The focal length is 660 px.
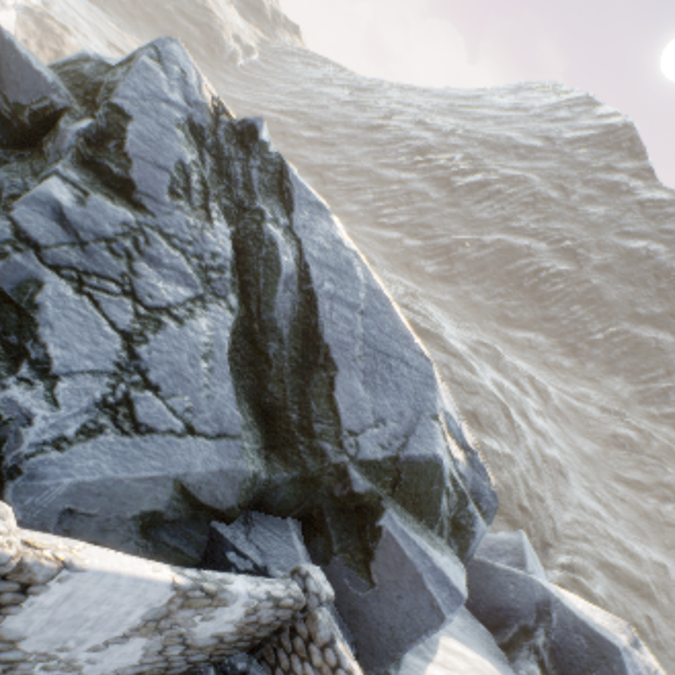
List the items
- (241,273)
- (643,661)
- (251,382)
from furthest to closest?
(643,661) > (241,273) > (251,382)

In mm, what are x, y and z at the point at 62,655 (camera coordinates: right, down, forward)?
(-3410, 3937, 7581)

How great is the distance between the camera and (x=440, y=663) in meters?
13.6

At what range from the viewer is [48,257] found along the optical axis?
10990 millimetres

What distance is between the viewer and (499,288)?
258ft

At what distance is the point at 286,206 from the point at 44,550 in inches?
422

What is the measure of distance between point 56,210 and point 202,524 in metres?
6.13

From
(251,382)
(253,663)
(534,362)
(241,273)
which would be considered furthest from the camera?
(534,362)

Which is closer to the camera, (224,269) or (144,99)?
(224,269)

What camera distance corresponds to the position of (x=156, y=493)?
1005 cm

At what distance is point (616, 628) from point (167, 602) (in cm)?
1411

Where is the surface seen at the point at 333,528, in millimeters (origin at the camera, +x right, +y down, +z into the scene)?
(-97, 3810, 12692)

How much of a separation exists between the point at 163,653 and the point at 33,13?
251 ft

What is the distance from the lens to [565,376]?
70364 mm

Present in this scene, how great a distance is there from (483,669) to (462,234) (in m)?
71.9

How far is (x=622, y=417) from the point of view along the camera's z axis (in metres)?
66.9

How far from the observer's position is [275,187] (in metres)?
16.0

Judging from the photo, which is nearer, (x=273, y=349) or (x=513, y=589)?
(x=273, y=349)

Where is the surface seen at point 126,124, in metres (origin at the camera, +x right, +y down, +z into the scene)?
(-4.42, -4.36, 13.99)

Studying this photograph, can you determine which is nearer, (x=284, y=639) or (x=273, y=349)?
(x=284, y=639)

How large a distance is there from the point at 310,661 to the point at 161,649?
8.08 ft

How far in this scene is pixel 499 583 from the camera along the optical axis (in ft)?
59.4

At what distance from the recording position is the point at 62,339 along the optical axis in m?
10.2
